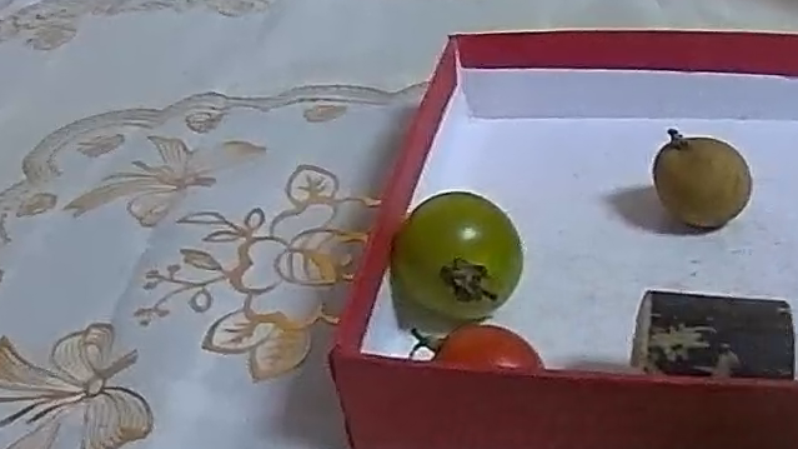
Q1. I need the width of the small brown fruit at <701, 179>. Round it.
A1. 0.03 metres

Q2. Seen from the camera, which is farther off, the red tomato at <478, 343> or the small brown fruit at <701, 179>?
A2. The small brown fruit

